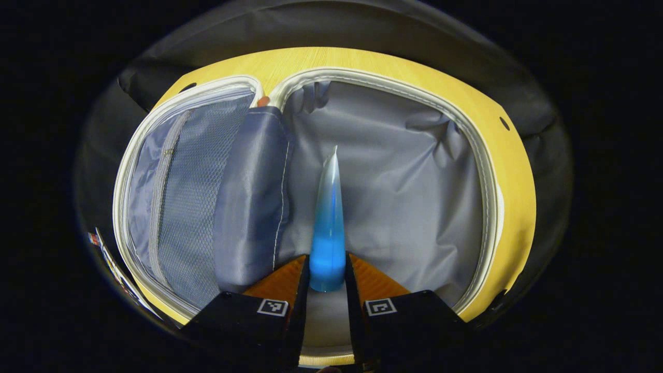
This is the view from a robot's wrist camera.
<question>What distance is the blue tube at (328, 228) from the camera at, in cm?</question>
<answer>about 12.4 cm</answer>
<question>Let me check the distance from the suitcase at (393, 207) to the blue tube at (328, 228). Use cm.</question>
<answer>about 6.9 cm</answer>
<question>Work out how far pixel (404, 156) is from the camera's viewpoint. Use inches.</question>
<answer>about 6.3 in</answer>
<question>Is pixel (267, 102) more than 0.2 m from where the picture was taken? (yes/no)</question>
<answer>no</answer>
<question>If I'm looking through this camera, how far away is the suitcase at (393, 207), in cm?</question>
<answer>about 14.9 cm</answer>
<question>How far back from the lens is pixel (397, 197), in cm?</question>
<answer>about 15.1 cm</answer>
